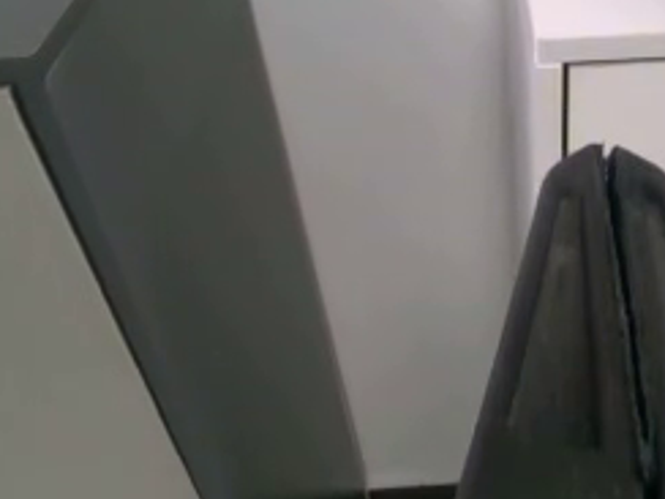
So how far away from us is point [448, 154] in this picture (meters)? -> I'd say 0.675 meters.
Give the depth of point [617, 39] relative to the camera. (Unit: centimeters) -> Maybe 28.0 centimeters.
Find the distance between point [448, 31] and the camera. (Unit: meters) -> 0.602 meters.
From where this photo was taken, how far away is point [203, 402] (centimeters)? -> 48.5 centimeters.
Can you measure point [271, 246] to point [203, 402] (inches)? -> About 6.8 inches, straight-line.
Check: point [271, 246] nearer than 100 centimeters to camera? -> Yep.
